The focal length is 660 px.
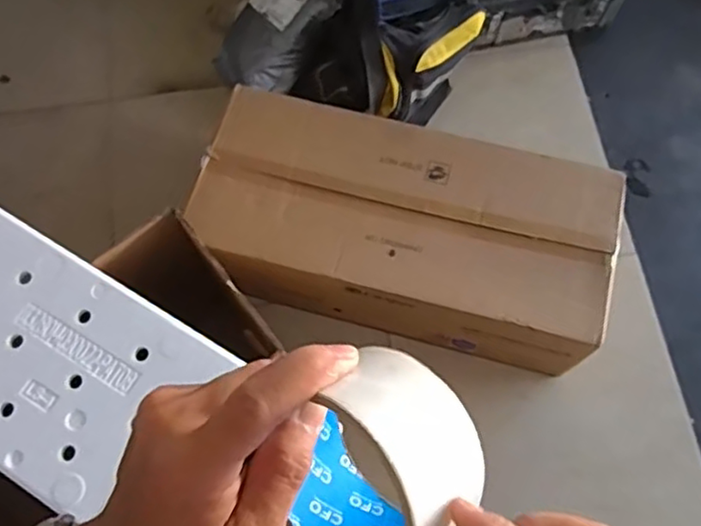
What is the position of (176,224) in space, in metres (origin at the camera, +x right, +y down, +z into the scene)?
(-0.268, -0.059, 1.015)

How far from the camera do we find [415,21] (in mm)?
1442

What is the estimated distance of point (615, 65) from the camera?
5.618 feet

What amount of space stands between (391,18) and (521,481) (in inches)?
39.82

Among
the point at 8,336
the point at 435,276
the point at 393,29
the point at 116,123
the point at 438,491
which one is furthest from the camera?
the point at 116,123

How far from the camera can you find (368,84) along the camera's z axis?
148.2 cm

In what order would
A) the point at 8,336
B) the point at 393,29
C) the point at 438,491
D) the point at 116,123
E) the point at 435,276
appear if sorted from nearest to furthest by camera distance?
the point at 438,491, the point at 8,336, the point at 435,276, the point at 393,29, the point at 116,123

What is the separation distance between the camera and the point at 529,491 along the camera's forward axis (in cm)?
132.0

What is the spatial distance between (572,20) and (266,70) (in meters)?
0.77

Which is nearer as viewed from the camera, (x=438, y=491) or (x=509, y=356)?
(x=438, y=491)

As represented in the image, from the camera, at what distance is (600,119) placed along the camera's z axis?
169.5 centimetres

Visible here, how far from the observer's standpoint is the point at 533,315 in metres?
1.19

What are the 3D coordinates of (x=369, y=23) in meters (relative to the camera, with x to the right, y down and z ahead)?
(0.041, -0.514, 1.417)

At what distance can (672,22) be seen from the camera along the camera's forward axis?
1706 mm

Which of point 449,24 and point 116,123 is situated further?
point 116,123

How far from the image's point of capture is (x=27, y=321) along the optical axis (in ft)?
3.10

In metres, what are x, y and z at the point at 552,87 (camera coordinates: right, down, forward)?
(0.518, -0.450, 1.690)

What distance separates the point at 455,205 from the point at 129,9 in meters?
1.16

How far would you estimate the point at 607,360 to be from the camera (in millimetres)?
1330

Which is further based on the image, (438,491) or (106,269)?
(106,269)

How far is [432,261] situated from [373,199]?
18.0cm

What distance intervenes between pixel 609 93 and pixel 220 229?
1085mm

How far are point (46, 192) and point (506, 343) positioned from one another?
3.729 ft
